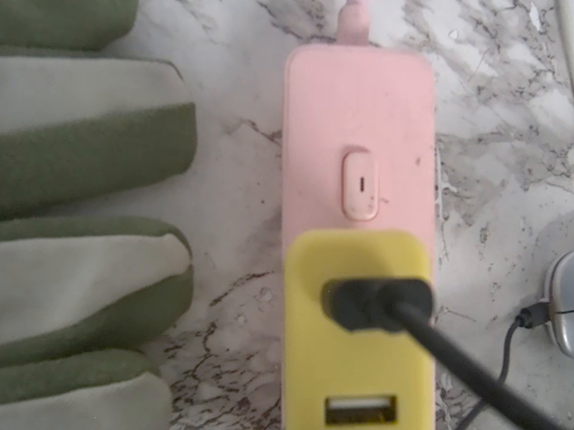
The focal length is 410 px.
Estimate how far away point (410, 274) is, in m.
0.07
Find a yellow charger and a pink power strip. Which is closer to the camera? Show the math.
Yellow charger: at (357, 377), depth ≈ 7.0 cm
Pink power strip: at (357, 91), depth ≈ 11.2 cm
Depths: 7.0 < 11.2
Closer to the camera: yellow charger
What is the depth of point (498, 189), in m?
0.20
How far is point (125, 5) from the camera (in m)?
0.10
